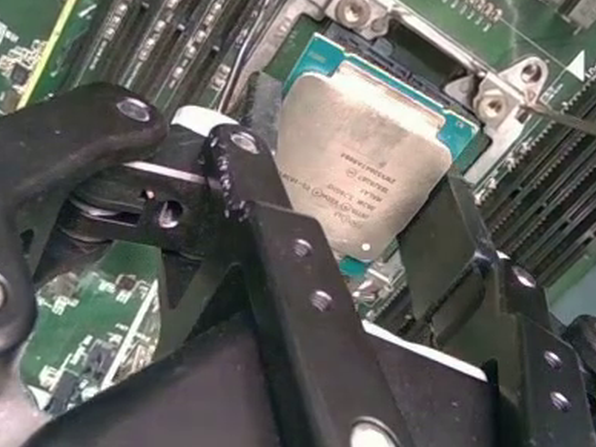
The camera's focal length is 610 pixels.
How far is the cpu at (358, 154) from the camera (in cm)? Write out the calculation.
True size ~ 4.4 cm
Edges: (285, 92), (420, 206)
Apparent size = sqrt((420 - 285)**2 + (206 - 92)**2) = 177 px
Distance = focal length * true size / apparent size = 610 * 4.4 / 177 = 15.2 cm
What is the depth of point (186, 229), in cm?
10.7
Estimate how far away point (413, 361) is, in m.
0.086
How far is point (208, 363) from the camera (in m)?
0.069
